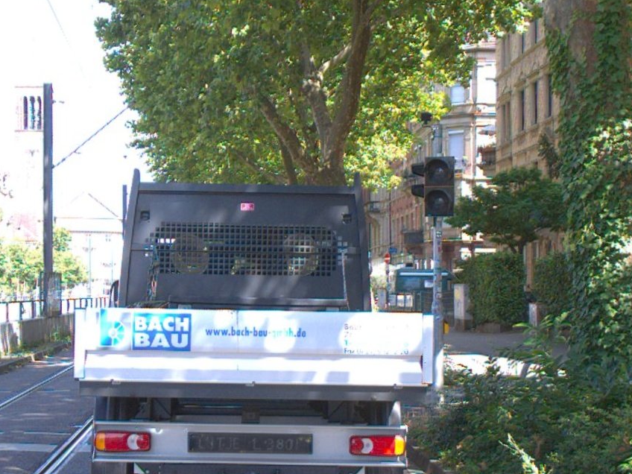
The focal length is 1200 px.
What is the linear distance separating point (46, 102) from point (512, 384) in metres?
25.3

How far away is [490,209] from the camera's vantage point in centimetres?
4079

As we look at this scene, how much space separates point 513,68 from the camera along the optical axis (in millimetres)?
60314

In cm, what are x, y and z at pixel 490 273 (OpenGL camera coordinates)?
(550, -114, -3866)

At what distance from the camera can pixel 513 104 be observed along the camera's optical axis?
2371 inches

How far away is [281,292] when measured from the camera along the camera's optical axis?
9231 millimetres

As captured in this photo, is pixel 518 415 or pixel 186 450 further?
pixel 518 415

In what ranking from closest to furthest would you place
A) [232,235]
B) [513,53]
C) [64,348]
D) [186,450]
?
1. [186,450]
2. [232,235]
3. [64,348]
4. [513,53]

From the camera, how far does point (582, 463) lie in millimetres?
8068

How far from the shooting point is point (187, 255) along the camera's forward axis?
30.3 feet

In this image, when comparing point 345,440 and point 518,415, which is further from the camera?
point 518,415

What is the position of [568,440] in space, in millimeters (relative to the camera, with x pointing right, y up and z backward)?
(1828, -1413, -8829)

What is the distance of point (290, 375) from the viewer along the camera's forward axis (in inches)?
267

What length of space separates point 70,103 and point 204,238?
2578 cm

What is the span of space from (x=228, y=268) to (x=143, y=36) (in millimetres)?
20278

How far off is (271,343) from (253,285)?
97.3 inches

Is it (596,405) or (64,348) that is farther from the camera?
(64,348)

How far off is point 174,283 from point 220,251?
0.43 meters

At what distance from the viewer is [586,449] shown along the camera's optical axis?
8.22 m

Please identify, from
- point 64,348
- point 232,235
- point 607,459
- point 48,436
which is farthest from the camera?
point 64,348

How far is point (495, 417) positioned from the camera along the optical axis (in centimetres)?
998

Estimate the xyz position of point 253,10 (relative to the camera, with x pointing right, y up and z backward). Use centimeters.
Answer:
(-90, 308, -1730)

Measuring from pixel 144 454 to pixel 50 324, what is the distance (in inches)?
1053
